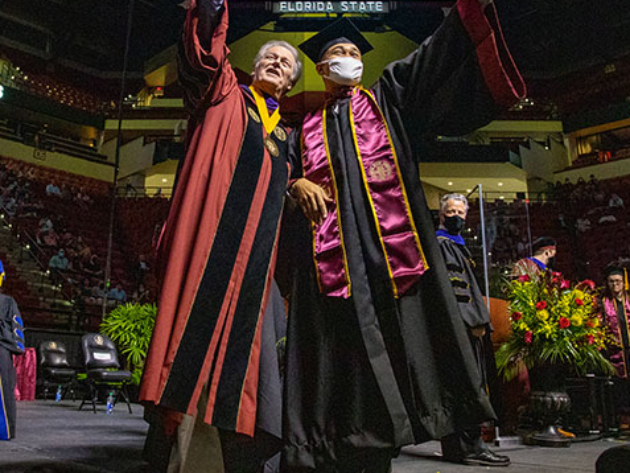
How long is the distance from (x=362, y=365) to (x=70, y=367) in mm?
7987

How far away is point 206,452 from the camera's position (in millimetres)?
2072

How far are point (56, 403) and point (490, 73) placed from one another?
29.3 ft

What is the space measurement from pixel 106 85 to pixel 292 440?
2624cm

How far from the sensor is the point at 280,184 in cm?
233

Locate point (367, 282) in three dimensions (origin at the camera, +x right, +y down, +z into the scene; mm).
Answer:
(183, 155, 2044)

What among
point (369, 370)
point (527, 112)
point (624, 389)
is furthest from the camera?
point (527, 112)

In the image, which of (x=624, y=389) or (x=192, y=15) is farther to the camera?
(x=624, y=389)

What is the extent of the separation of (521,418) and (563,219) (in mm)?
15322

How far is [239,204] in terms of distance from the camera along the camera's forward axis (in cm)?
219

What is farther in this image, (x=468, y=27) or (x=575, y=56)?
(x=575, y=56)

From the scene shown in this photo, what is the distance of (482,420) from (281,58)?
1.64 m

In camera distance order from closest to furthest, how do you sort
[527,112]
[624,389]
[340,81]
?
[340,81] < [624,389] < [527,112]

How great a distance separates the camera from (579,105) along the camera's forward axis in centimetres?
2410

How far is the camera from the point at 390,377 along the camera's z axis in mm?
1934

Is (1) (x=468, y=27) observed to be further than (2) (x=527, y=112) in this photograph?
No

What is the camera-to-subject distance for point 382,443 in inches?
74.0

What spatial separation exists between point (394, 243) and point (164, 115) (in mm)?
23181

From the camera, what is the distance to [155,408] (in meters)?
2.09

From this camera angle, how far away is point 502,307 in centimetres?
572

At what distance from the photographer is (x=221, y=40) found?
7.28ft

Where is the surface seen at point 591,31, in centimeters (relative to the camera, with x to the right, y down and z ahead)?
(1094, -815, 2294)

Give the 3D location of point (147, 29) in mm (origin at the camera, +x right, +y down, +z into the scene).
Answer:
(-7025, -8679, 24165)
